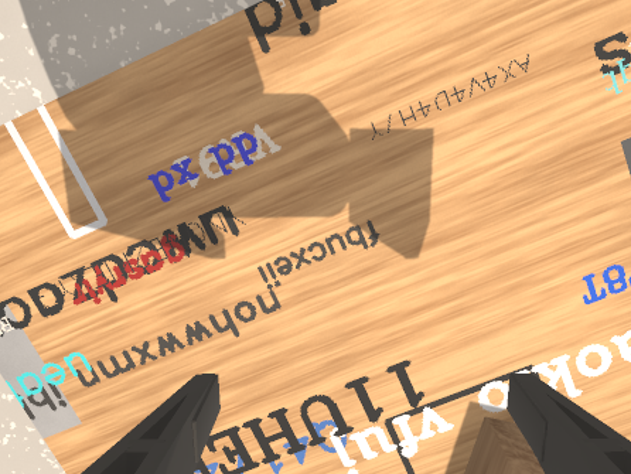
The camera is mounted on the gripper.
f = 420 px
the surface at (212,85) distance from lens: 16.7 cm.
measured depth of the surface at (23,27): 16.7 cm.
the surface at (614,40) distance from lens: 15.5 cm.
Distance (the surface at (212,85), the surface at (282,333)): 10.9 cm.
the surface at (282,333) distance to camera: 19.2 cm.
